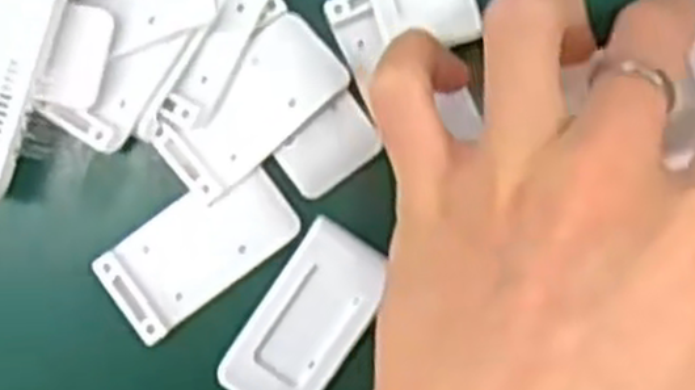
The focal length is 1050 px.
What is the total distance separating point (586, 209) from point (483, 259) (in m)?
0.03

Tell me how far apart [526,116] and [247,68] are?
0.08 meters

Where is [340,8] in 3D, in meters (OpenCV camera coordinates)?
(-0.002, -0.053, 0.298)

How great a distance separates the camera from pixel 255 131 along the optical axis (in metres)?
0.30

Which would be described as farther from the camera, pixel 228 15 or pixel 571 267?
pixel 228 15

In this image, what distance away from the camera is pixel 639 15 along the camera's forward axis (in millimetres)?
270

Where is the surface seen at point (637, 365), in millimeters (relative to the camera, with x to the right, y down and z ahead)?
(59, 34, 230)

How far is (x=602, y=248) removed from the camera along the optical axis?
0.771 feet

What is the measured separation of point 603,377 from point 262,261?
10.7 cm

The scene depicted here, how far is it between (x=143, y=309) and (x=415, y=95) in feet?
0.33

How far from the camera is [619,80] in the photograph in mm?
254

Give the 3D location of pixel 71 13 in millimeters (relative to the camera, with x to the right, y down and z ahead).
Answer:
(-74, -49, 275)

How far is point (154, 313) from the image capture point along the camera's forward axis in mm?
297

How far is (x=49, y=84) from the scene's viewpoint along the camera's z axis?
27.6cm

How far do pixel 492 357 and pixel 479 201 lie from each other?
0.127 feet

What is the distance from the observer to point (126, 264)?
296 millimetres

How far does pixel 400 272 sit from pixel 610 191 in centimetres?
5.3

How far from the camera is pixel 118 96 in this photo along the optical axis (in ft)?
0.93

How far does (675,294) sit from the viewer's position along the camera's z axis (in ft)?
0.76

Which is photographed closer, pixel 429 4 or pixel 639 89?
pixel 639 89
